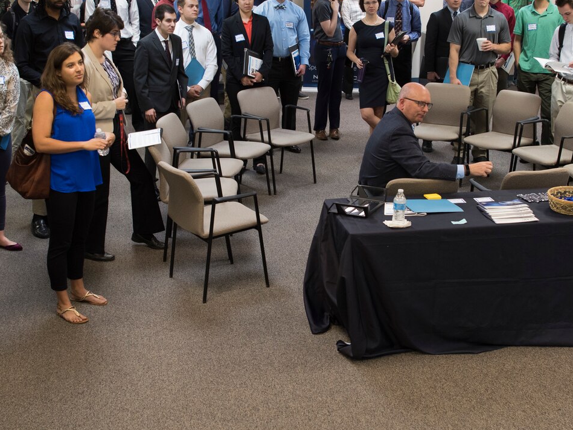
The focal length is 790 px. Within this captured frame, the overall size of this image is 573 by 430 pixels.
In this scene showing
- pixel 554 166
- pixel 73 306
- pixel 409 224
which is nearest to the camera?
pixel 409 224

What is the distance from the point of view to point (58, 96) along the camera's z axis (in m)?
4.28

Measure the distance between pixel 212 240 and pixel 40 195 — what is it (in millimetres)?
1057

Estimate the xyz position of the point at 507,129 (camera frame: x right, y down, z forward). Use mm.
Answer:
(1953, -756, 6848)

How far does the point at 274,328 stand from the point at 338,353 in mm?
478

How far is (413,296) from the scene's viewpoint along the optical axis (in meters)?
4.03

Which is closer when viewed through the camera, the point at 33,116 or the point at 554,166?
the point at 33,116

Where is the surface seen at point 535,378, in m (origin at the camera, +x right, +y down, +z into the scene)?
(1.25, 0.82, 3.94)

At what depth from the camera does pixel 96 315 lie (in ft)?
15.6

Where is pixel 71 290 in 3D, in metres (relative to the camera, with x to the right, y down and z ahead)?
(-1.34, 0.47, 5.04)

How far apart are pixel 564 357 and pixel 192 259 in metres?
2.62

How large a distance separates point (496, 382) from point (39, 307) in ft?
8.91

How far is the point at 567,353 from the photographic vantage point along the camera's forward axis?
13.7 ft

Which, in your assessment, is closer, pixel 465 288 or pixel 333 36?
pixel 465 288

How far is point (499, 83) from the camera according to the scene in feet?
25.8

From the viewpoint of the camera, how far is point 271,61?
769cm

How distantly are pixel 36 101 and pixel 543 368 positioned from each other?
3005 millimetres

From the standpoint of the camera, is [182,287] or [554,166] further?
[554,166]

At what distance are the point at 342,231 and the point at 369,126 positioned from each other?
4.56 meters

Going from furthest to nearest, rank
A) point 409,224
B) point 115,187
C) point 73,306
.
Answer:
point 115,187 > point 73,306 > point 409,224

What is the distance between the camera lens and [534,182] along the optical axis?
481cm

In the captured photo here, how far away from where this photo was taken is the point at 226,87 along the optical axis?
302 inches

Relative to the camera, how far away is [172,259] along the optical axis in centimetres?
520
